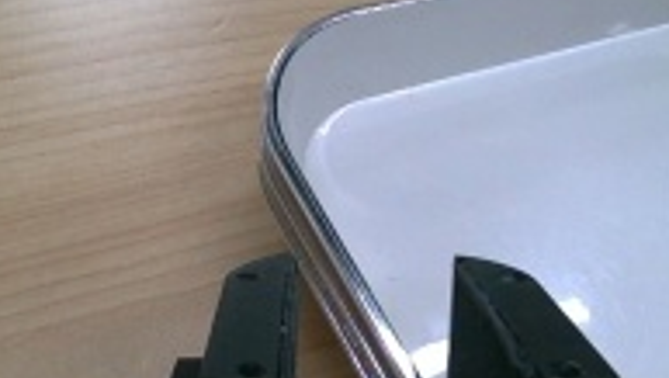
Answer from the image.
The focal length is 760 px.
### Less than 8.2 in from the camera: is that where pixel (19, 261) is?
Yes

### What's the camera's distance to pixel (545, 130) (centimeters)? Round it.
18 cm

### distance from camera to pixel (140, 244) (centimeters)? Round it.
15 cm

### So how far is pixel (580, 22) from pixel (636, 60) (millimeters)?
19 mm

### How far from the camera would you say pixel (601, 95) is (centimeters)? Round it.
19 cm

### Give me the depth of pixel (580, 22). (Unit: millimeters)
190 mm

